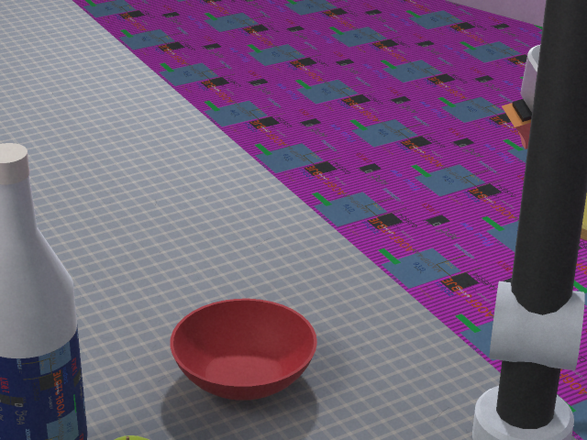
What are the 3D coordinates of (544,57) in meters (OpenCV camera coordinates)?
(0.185, -0.120, 0.927)

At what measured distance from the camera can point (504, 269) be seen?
8.867 feet

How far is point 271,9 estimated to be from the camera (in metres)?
3.969

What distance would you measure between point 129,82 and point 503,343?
0.849 m

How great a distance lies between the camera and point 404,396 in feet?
3.700

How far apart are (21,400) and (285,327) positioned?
303mm

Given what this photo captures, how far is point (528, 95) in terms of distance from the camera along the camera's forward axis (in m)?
1.186

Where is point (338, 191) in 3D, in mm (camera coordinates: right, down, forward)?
(108, -69, 2984)

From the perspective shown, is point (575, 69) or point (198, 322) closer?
point (575, 69)

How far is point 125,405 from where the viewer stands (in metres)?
1.112

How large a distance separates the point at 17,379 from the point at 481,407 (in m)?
0.387

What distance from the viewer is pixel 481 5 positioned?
3980 mm

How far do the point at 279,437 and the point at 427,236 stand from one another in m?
1.771

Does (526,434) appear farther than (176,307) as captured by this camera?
No

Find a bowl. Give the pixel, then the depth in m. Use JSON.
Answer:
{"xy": [243, 347], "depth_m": 1.177}

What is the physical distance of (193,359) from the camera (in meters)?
1.148

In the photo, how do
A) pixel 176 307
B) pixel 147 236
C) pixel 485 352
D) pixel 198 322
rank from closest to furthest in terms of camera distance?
1. pixel 198 322
2. pixel 176 307
3. pixel 147 236
4. pixel 485 352

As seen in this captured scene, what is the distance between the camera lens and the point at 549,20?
3.004 ft
